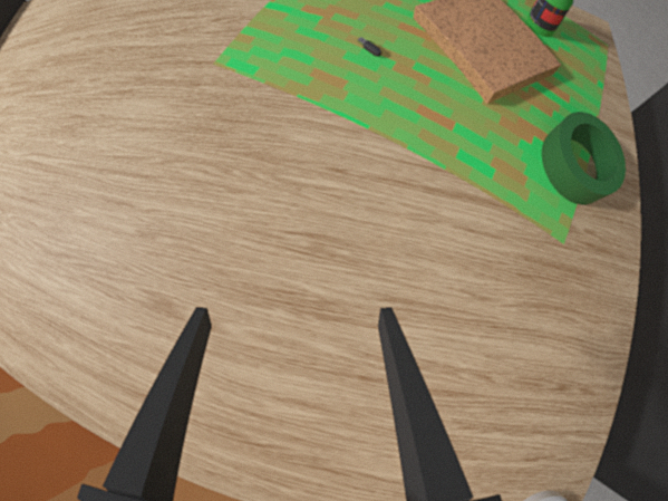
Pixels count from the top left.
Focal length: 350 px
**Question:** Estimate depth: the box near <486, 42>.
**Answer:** approximately 37.7 cm

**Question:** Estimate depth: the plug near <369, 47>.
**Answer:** approximately 40.0 cm

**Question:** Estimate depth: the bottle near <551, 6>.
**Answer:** approximately 34.4 cm

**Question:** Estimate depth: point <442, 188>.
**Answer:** approximately 38.0 cm

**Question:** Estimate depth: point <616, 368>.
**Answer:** approximately 33.3 cm

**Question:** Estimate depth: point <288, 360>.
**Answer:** approximately 36.2 cm

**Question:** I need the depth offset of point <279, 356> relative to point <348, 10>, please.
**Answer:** approximately -6.3 cm

